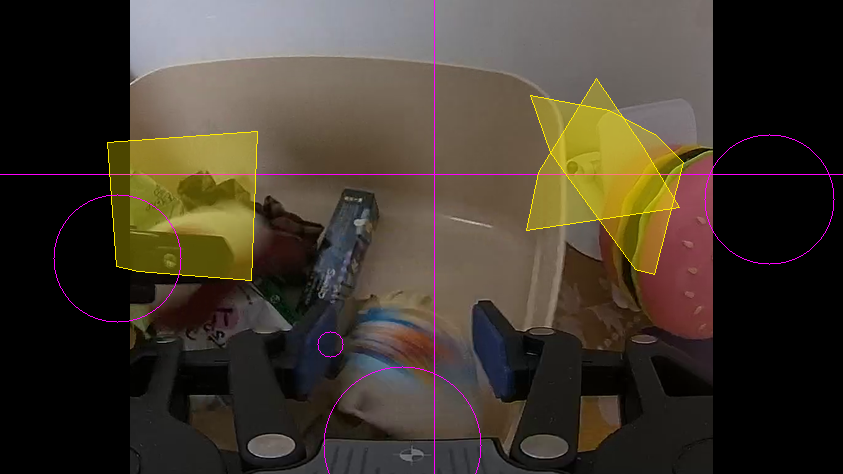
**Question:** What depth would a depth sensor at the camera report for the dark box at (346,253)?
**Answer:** 0.28 m or so.

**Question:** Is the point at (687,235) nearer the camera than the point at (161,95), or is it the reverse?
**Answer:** Should be the point at (687,235).

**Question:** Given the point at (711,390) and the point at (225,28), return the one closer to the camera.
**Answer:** It's the point at (711,390).

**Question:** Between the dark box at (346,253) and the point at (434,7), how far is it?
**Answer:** roughly 0.16 m

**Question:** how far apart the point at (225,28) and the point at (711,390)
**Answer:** Roughly 0.35 m.

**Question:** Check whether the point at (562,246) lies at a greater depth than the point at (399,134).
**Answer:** No.

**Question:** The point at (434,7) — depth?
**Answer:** The depth is 0.26 m.

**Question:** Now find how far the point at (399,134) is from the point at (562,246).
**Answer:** Best guess: 0.15 m.

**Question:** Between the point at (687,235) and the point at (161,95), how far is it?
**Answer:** Roughly 0.34 m in a straight line.

